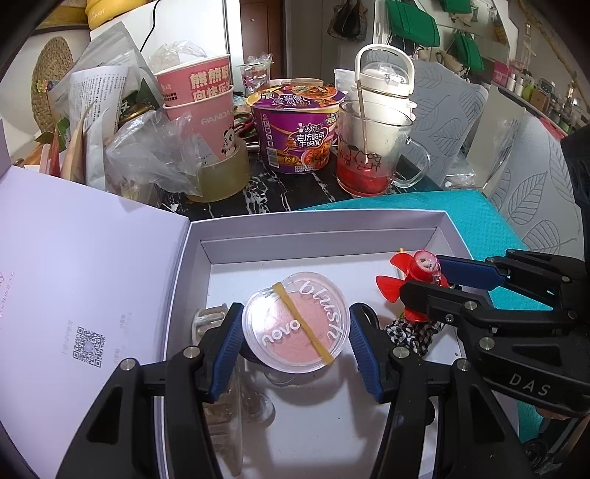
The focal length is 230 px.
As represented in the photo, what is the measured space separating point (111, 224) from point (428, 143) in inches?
25.47

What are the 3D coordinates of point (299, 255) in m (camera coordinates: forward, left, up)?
(0.200, -0.005, -0.005)

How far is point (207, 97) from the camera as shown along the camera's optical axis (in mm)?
181

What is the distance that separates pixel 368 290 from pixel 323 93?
26.8cm

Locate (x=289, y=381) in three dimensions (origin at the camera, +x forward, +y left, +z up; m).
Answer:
(0.142, 0.003, -0.094)

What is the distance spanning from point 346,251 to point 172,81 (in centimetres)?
24.1

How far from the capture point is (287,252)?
0.637ft

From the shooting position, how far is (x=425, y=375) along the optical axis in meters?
0.060

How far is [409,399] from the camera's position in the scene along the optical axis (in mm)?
51

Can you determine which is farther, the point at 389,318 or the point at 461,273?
the point at 389,318

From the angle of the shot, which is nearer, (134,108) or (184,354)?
(184,354)

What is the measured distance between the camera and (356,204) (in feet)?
0.821

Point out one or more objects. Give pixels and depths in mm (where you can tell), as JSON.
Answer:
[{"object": "beige clip", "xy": [210, 316], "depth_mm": 154}, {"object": "tape roll", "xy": [221, 177], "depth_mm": 259}, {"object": "round clear blush compact", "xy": [295, 324]}, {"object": "glass mug", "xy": [368, 147]}, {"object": "open white box", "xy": [316, 216], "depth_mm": 168}]

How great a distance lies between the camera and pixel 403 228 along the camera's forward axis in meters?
0.183

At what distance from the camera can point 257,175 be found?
0.310 m

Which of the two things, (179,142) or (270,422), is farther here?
(179,142)

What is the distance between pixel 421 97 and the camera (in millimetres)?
450
